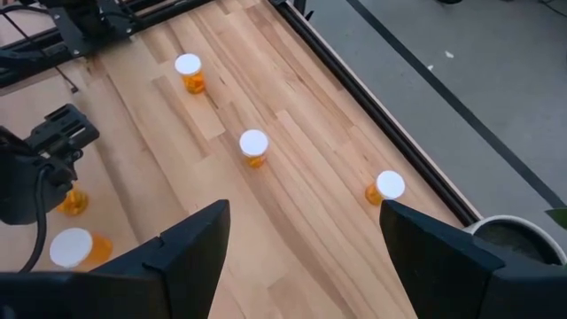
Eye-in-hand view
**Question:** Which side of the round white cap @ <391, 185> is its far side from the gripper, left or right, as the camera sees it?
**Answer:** Right

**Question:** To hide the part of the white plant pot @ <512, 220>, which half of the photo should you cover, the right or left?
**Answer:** Right

